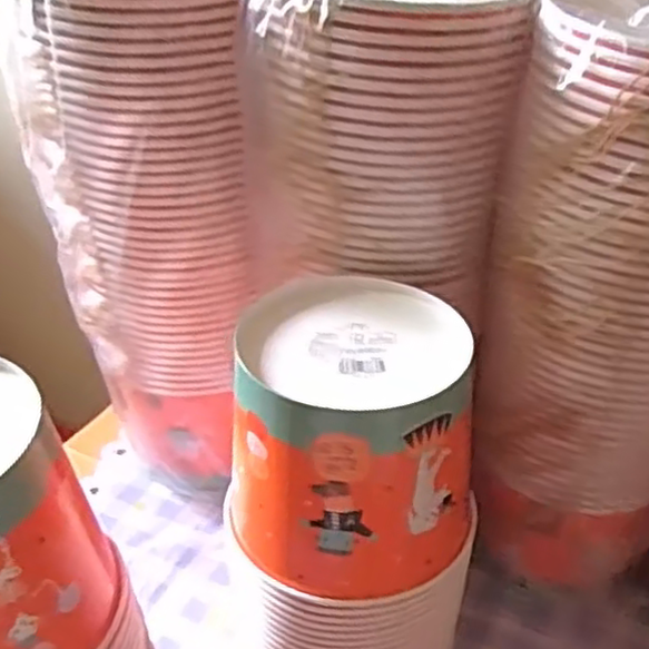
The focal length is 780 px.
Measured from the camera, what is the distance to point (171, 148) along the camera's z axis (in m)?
0.538

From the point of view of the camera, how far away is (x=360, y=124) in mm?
466

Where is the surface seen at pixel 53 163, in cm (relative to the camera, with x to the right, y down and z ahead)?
(-17.7, -10.2, 56.7)

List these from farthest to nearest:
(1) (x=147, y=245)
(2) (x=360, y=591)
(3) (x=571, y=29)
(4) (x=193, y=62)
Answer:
(1) (x=147, y=245), (4) (x=193, y=62), (2) (x=360, y=591), (3) (x=571, y=29)

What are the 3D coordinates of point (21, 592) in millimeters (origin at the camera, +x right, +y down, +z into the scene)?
(-143, 129, 373)

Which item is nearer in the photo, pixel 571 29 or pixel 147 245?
pixel 571 29

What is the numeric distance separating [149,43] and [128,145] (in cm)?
6.5

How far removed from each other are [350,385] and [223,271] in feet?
0.664

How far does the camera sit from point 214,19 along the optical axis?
0.501m

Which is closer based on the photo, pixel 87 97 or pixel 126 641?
pixel 126 641

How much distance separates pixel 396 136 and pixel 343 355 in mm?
129

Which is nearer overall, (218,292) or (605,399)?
(605,399)

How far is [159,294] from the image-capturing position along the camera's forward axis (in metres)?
0.593

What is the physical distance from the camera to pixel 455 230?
0.491 metres

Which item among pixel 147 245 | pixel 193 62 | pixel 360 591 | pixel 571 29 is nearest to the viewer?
pixel 571 29

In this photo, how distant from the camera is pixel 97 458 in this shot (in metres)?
0.787

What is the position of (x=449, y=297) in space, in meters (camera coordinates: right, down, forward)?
(0.084, -0.015, 0.516)

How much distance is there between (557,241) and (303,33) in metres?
0.176

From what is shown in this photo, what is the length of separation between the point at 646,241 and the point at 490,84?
0.408 ft

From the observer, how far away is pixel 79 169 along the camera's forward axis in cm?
56.7

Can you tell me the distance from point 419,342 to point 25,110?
0.999 feet

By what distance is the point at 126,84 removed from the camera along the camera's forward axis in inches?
20.24

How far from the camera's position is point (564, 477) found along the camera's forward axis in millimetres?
513
